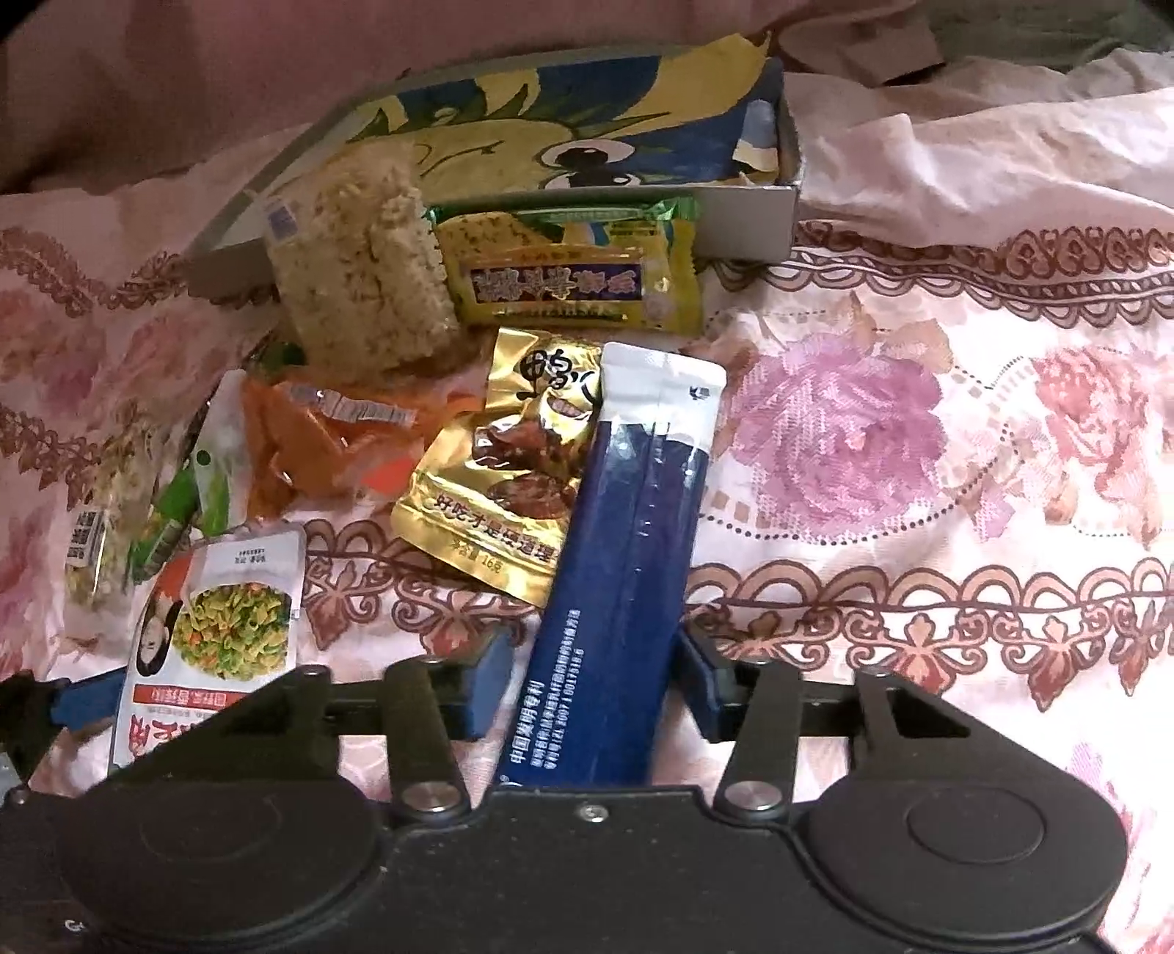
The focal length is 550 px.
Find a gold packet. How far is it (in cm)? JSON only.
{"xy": [506, 484], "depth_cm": 17.9}
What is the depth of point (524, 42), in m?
0.37
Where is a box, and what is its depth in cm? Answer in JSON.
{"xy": [778, 220], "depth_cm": 18.4}
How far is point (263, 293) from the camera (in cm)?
29.0
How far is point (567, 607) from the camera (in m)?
0.14
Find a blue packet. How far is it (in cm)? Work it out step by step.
Pixel: (624, 572)
Edge pixels: (558, 562), (685, 590)
Span in the image = sqrt((685 - 558)^2 + (590 - 562)^2) = 130 px
Physical span ≈ 3.4 cm
Distance = focal length * physical span / span in the image = 550 * 3.4 / 130 = 14.4 cm
